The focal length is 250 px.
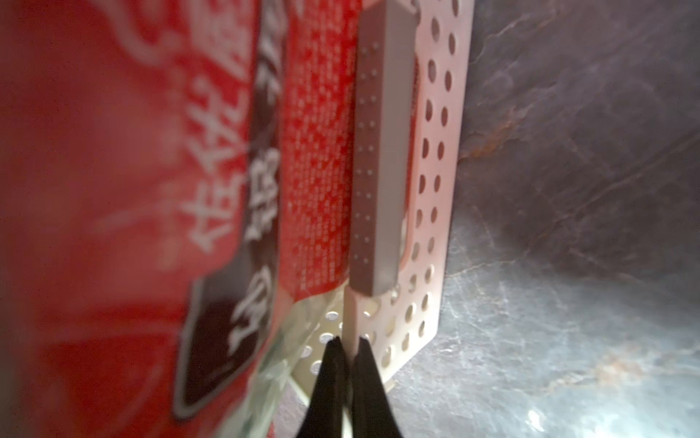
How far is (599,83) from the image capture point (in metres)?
0.091

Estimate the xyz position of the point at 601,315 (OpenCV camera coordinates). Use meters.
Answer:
(0.100, 0.037, 0.095)

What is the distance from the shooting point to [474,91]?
12.4cm

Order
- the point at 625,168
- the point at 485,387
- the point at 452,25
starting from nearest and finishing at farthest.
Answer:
the point at 625,168 < the point at 452,25 < the point at 485,387

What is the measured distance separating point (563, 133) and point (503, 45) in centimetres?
4.7

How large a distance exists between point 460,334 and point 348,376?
85 millimetres

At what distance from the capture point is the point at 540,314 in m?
0.110

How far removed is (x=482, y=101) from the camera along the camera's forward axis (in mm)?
122

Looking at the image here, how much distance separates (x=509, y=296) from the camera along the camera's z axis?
0.119 metres

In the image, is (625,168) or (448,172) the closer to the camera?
(625,168)

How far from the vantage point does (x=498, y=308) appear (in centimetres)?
12.3

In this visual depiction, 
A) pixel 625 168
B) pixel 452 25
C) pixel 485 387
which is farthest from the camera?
pixel 485 387

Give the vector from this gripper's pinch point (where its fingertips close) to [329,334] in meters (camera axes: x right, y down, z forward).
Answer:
(-0.008, 0.001, 0.019)

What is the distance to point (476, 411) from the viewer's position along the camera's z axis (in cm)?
13.5

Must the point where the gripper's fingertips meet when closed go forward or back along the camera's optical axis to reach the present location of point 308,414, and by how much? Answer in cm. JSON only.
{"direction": "back", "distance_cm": 3.2}

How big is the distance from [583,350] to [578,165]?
0.230 ft

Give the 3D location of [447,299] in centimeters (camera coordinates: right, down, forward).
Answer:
(5.9, 4.6, 14.3)

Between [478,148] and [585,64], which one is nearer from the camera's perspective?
[585,64]

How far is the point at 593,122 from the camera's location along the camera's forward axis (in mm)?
93

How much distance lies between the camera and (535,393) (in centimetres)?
11.4

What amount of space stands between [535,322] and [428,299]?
47mm

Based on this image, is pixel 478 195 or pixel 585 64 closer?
pixel 585 64

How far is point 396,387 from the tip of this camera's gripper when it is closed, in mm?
111

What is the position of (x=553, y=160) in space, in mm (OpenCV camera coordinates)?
(87, -21, 103)

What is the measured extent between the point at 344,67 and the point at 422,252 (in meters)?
0.083

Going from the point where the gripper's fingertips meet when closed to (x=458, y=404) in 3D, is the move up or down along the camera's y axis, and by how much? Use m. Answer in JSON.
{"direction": "down", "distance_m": 0.053}
